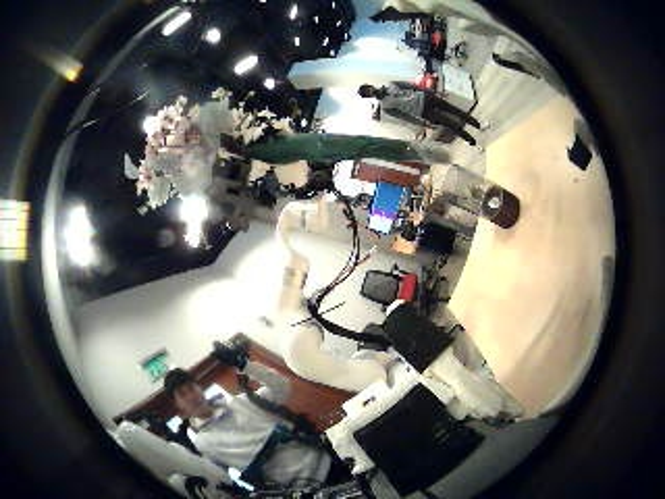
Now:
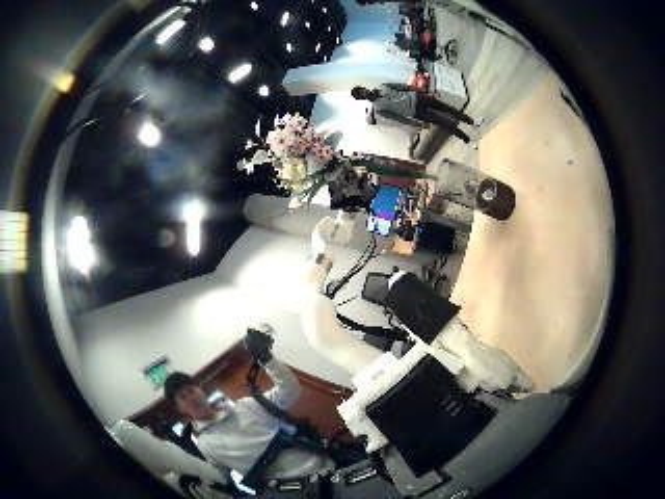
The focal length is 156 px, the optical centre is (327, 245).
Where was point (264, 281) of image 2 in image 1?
[264, 275]
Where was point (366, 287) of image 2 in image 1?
[365, 285]
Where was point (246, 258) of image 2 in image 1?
[246, 251]
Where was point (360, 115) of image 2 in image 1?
[366, 110]
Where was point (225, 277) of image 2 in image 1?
[225, 269]
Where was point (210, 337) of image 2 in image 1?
[209, 330]
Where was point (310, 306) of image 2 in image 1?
moved
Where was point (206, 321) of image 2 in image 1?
[205, 313]
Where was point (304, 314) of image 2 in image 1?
moved
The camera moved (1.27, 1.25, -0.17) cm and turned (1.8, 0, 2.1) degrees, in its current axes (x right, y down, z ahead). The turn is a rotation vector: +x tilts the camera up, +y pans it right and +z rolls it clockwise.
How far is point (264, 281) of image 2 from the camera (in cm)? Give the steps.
Same point in image 1: (264, 275)
Lens distortion: small
Corrected for the turn = (264, 275) rotated by (-1.8, 0, -2.1) degrees = (265, 282)
Disparity in x = 265 - 264 = 1 px, too small to triangulate
Depth by eye ≈ 214.5 cm
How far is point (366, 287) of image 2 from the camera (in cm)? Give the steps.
Same point in image 1: (365, 285)
Lens distortion: small
Corrected for the turn = (365, 285) rotated by (-1.8, 0, -2.1) degrees = (367, 289)
Disparity in y = 289 - 287 = 2 px, too small to triangulate
Depth by eye ≈ 213.1 cm
